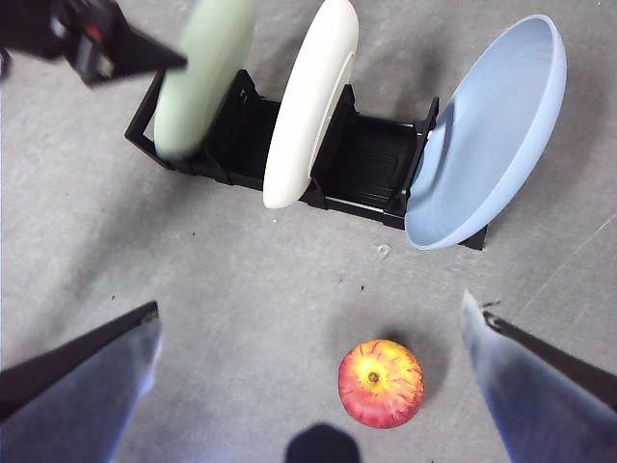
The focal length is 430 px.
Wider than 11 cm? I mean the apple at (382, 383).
no

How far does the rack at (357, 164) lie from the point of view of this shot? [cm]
48.4 cm

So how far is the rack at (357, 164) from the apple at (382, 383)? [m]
0.239 m

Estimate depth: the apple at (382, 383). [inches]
13.7 in

